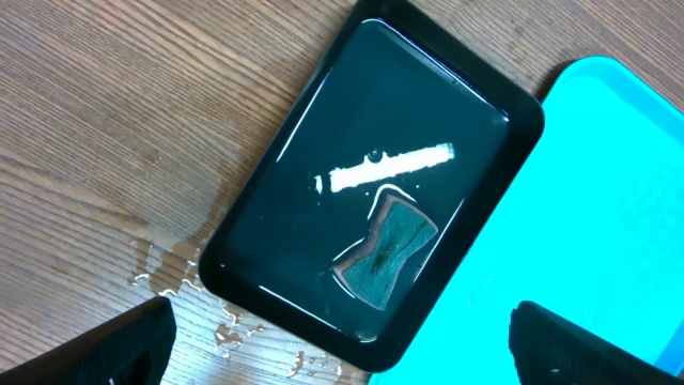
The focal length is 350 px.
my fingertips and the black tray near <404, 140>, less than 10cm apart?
no
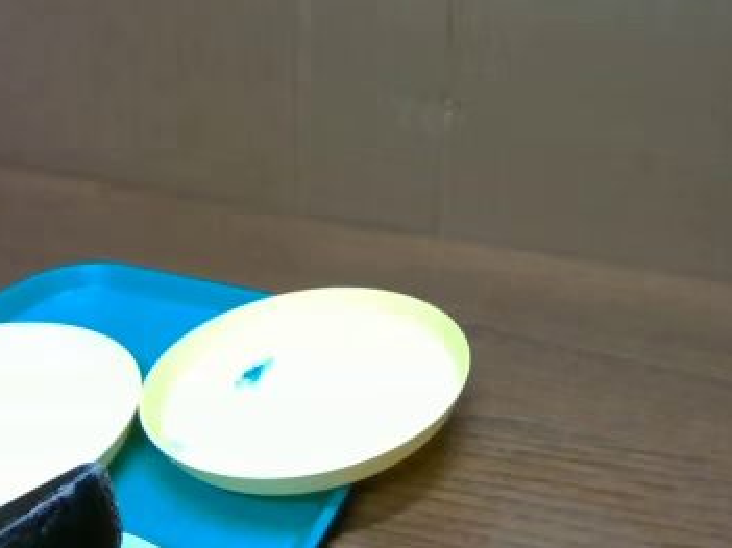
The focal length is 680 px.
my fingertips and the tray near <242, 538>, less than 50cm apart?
yes
